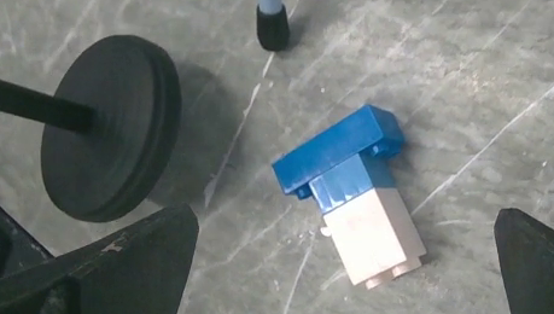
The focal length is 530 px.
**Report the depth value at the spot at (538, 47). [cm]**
24.1 centimeters

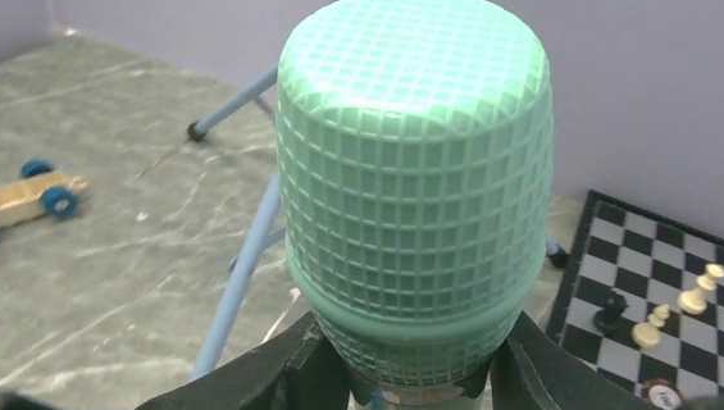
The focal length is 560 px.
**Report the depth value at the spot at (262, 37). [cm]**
74.4 centimeters

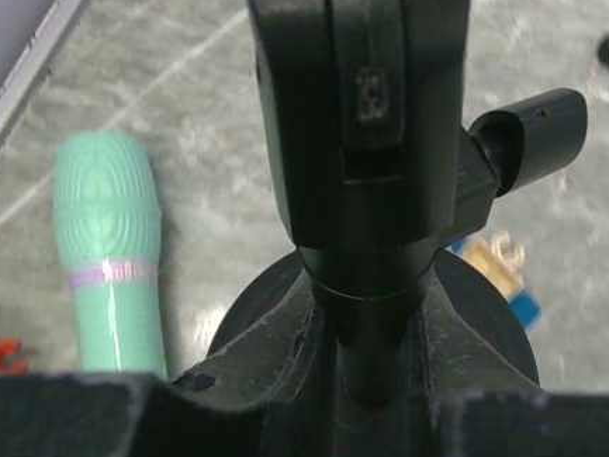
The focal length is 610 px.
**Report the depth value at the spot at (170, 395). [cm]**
4.2 centimeters

